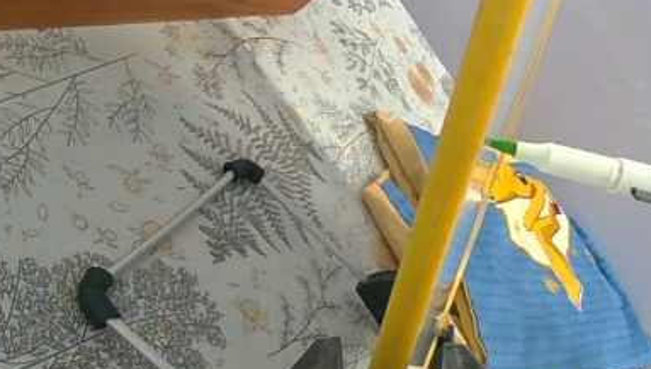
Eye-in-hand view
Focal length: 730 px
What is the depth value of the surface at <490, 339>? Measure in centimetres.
The depth is 49.2 centimetres.
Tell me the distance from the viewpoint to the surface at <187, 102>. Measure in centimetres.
It's 41.8 centimetres away.
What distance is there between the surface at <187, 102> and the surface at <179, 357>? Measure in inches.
Best guess: 6.3 inches.
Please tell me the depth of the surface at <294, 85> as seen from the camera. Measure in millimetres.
Roughly 526 millimetres from the viewpoint.
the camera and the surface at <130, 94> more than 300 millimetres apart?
yes
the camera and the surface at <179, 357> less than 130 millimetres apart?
no
